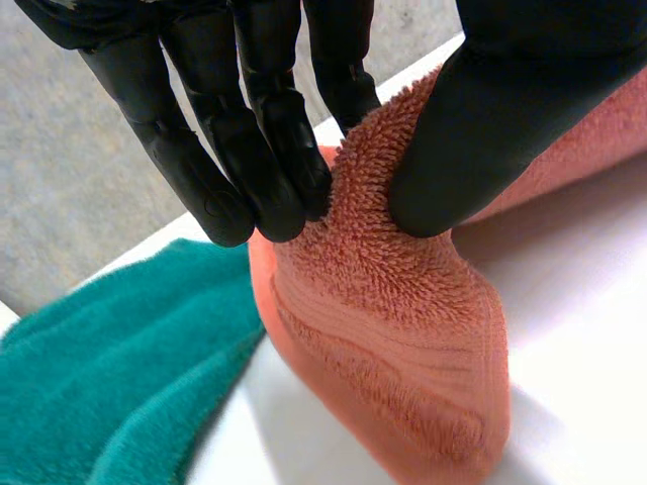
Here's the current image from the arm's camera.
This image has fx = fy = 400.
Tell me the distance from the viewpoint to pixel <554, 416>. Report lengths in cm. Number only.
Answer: 12.8
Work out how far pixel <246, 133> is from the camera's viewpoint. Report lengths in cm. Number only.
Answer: 11.1
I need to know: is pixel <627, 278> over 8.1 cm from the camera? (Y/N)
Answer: Y
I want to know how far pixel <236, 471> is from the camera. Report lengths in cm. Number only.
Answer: 16.9
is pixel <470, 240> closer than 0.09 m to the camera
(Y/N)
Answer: N
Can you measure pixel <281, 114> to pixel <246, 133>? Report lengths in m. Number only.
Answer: 0.016
